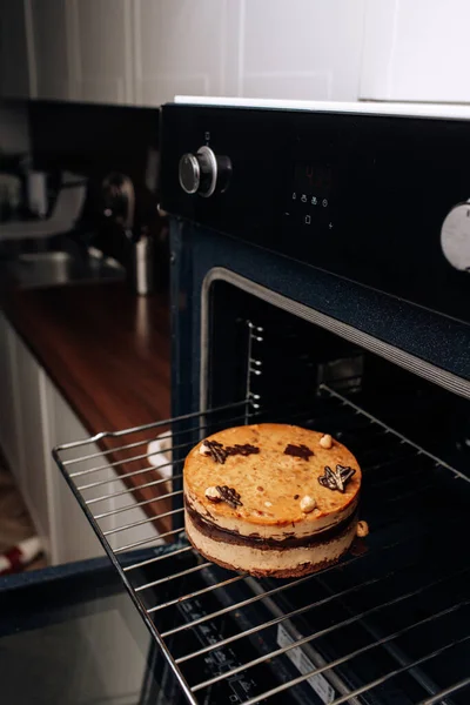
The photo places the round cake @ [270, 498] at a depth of 101.4 cm.
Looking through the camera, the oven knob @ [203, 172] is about 110.4 cm away.
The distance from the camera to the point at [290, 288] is 104.2 cm.
